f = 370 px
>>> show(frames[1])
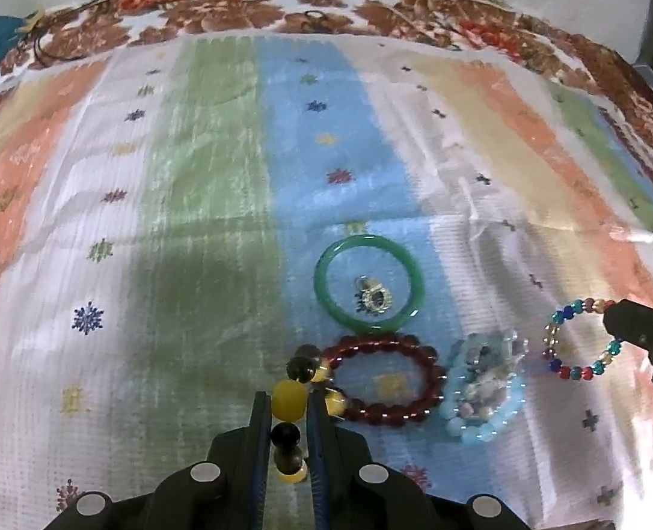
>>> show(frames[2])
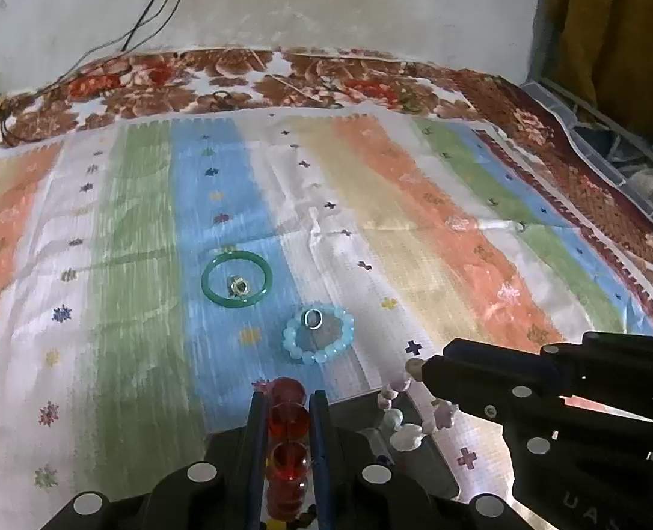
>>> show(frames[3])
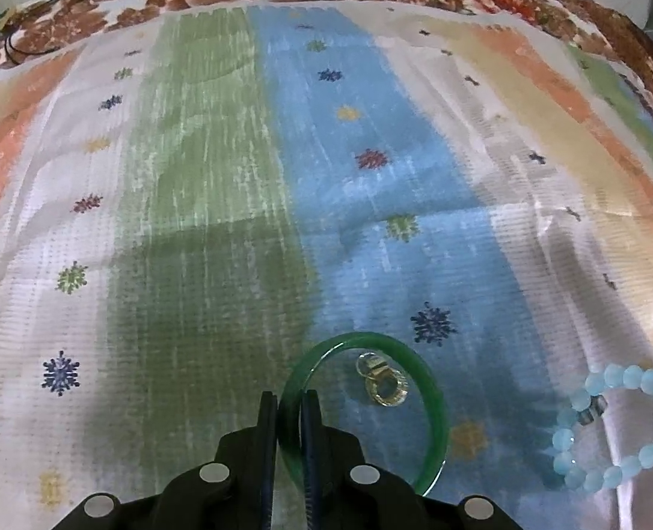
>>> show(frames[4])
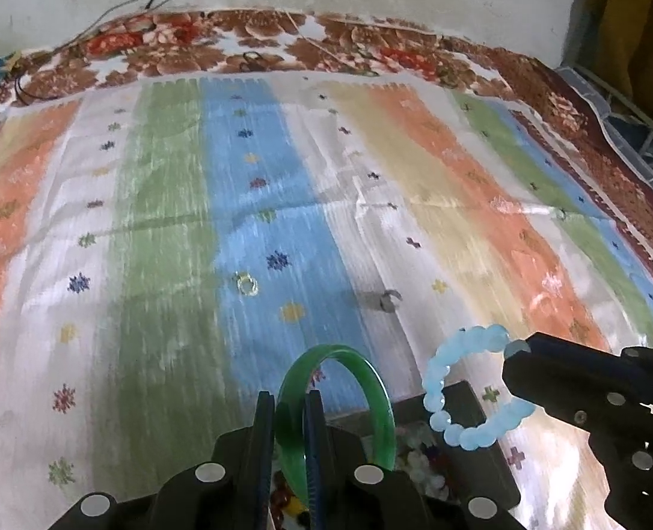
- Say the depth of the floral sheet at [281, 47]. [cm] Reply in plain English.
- 71.9 cm from the camera.
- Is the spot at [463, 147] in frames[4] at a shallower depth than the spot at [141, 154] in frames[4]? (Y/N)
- N
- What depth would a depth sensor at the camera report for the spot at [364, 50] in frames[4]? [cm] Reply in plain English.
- Roughly 76.7 cm from the viewpoint.
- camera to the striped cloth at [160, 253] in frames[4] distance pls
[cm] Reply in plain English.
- 32.3 cm or so.
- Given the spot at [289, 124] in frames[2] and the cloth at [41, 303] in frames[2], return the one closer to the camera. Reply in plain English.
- The cloth at [41, 303] in frames[2] is nearer the lens.
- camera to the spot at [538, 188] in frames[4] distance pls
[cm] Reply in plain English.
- Close to 55.9 cm.
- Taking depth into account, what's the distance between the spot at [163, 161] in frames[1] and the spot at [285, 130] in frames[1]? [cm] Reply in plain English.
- Straight line: 11.7 cm.
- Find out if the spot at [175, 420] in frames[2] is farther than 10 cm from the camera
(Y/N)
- Y
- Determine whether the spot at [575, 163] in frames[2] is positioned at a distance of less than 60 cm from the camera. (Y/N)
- N
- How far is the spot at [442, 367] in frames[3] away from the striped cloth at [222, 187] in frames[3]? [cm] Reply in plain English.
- roughly 15.8 cm
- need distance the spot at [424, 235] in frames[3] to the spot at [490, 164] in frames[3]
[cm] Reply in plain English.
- Estimated: 9.4 cm.
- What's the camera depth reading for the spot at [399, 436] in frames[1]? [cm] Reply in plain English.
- Close to 19.0 cm.
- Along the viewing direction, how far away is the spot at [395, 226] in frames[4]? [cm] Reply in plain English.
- It's about 39.3 cm away.
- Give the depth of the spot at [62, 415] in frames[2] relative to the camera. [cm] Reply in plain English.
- 22.5 cm.
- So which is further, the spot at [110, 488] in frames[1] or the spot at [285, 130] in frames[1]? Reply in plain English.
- That would be the spot at [285, 130] in frames[1].
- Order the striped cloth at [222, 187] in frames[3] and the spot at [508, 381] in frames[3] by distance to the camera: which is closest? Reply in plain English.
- Looks like the spot at [508, 381] in frames[3].
